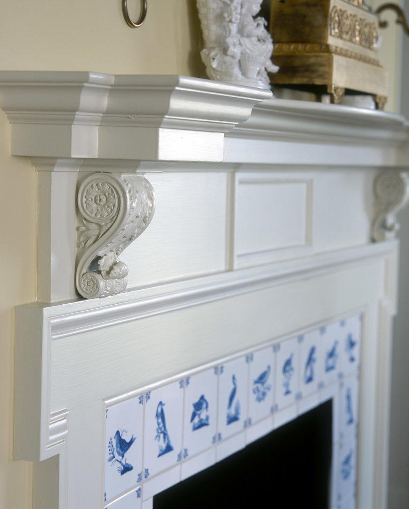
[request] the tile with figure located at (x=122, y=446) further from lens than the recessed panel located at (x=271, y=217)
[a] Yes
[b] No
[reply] [b]
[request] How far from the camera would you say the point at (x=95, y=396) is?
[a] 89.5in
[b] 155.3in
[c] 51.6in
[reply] [c]
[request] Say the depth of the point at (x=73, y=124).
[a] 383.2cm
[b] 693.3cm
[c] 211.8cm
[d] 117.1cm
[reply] [d]
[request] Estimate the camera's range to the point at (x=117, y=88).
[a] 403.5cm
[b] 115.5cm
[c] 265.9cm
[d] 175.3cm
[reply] [b]
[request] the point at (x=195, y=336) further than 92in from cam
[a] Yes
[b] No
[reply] [b]
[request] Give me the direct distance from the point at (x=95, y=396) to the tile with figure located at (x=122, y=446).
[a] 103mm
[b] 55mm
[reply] [a]
